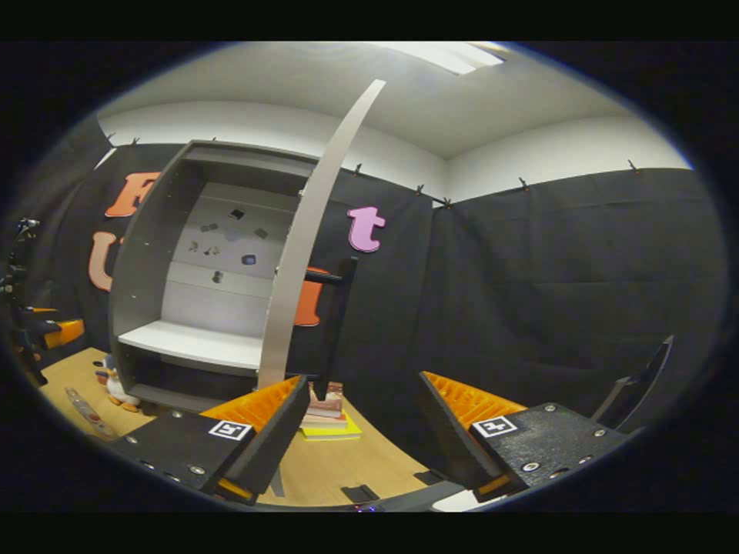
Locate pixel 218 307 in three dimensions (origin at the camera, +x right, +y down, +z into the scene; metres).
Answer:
(-0.553, 0.124, 0.769)

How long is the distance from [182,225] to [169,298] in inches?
12.42

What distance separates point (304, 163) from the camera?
2.060ft

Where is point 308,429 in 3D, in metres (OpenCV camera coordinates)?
(-0.130, 0.378, 0.426)

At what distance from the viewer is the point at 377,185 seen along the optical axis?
1.150 metres

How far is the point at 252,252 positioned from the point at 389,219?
635 mm

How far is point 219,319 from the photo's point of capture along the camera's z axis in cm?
76.8

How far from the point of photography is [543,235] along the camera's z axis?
0.806 m

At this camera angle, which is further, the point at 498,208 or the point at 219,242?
the point at 498,208

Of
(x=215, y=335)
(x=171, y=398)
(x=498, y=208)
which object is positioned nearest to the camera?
(x=171, y=398)

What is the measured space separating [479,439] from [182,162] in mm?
868

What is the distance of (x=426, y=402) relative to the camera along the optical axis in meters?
0.120

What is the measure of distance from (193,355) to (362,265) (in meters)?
0.746

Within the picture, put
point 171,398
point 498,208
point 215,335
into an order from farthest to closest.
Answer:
1. point 498,208
2. point 215,335
3. point 171,398

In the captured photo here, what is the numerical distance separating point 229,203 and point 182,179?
26.2 centimetres

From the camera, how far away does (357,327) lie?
985 millimetres

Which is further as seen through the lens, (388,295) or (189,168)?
(388,295)

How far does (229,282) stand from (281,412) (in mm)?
845

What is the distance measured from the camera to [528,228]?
87.1 centimetres

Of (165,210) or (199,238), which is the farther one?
(199,238)

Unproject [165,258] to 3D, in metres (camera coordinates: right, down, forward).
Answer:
(-0.692, -0.080, 0.621)

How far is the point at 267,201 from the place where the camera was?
2.843 feet

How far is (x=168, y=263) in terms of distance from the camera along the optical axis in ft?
2.168
